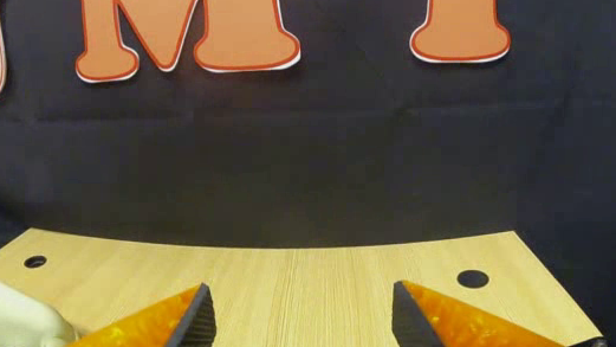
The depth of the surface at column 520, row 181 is 23 inches.
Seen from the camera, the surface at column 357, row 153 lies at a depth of 22 inches.
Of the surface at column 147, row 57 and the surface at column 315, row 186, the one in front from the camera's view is the surface at column 147, row 57.
